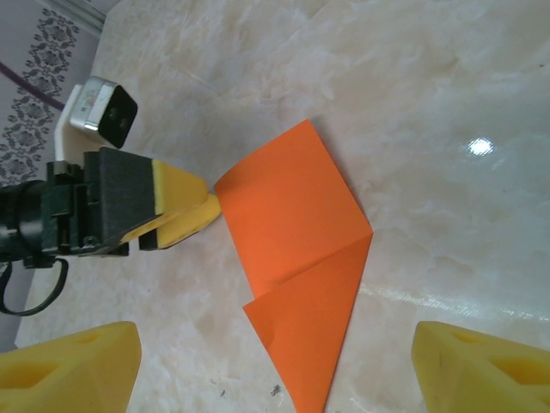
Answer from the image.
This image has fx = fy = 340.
* **camera depth of the paper seen at (296, 232):** 232 millimeters
* **closer to viewer the point at (493, 225) vs the point at (393, 228):** the point at (493, 225)
* **the point at (292, 169) camera distance:** 243 millimeters
* **point-to-point distance the point at (9, 226)–the point at (393, 228):** 236 millimeters
* **the point at (9, 226) z distance from camera:** 209 millimeters
* **the point at (467, 356) depth value:** 69 millimeters
* **measured distance the point at (292, 169) to the paper seen at (296, 232):** 46 millimeters
